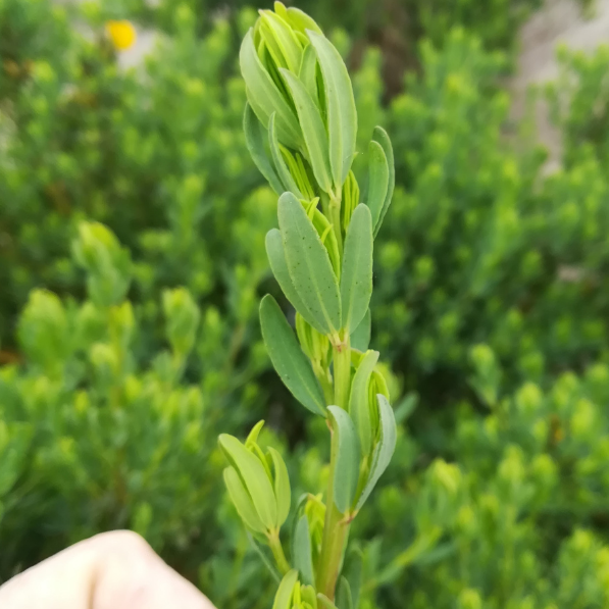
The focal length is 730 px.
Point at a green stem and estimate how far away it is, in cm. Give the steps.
Pixel: (333, 544)
Opposite edges: (328, 597), (333, 446)
Size in the image = sqrt((333 - 328)**2 + (597 - 446)**2) = 151 px
Actual size ~ 2.0 cm
Distance = focal length * actual size / size in the image = 730 * 2.0 / 151 = 9.7 cm
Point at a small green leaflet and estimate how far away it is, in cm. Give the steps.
Pixel: (338, 107)
Opposite edges: (325, 38), (342, 187)
Size in the image = sqrt((342 - 325)**2 + (187 - 38)**2) = 150 px
Actual size ~ 1.8 cm
Distance = focal length * actual size / size in the image = 730 * 1.8 / 150 = 8.8 cm
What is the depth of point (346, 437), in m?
0.086
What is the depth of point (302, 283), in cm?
8.6
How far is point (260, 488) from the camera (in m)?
0.096
